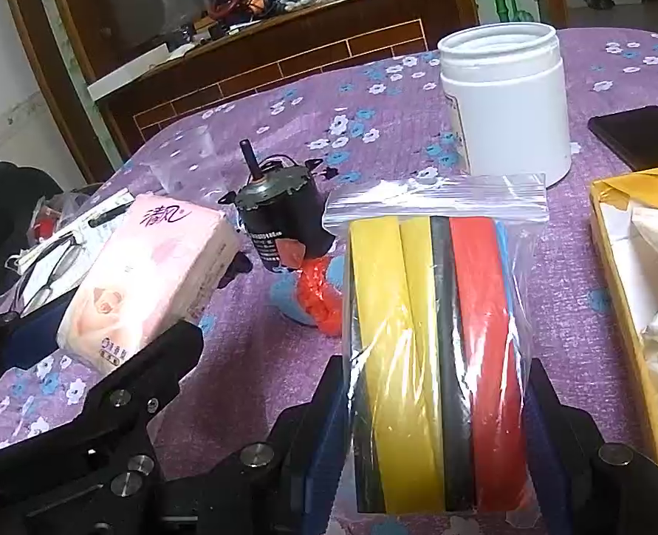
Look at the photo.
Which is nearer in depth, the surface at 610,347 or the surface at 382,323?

The surface at 382,323

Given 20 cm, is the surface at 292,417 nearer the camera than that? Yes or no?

Yes

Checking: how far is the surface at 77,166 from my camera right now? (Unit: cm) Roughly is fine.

163 cm

